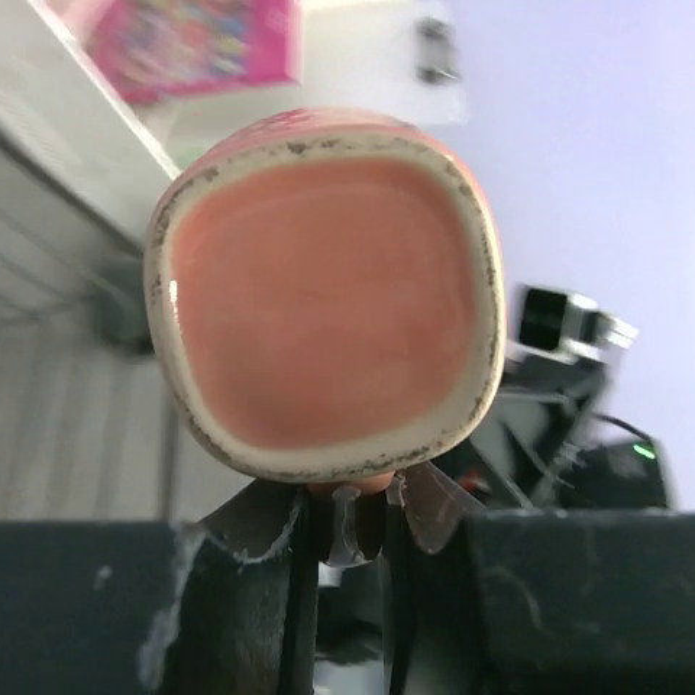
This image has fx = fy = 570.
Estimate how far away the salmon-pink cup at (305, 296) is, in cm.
8.2
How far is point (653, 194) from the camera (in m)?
0.624
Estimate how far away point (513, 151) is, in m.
0.637
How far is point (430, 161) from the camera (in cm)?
7.7
